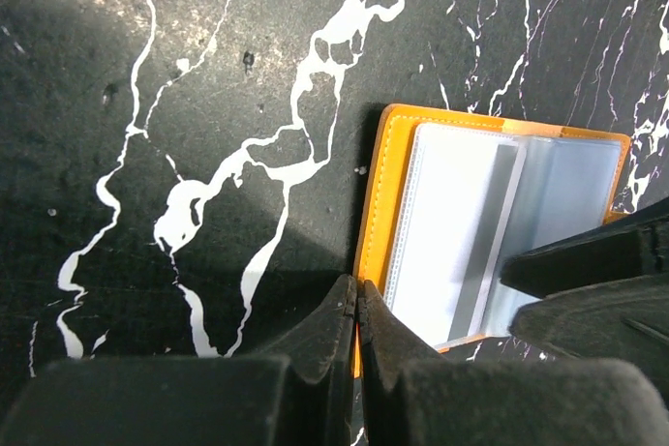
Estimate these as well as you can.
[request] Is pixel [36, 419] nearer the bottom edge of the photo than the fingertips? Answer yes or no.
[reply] Yes.
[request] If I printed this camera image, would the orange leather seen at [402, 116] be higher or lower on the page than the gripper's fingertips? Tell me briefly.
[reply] The orange leather seen at [402, 116] is higher in the camera image.
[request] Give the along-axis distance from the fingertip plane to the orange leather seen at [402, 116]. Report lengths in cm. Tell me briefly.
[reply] The orange leather seen at [402, 116] is 3.3 cm ahead.
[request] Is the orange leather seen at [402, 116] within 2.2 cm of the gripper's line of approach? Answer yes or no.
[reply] no
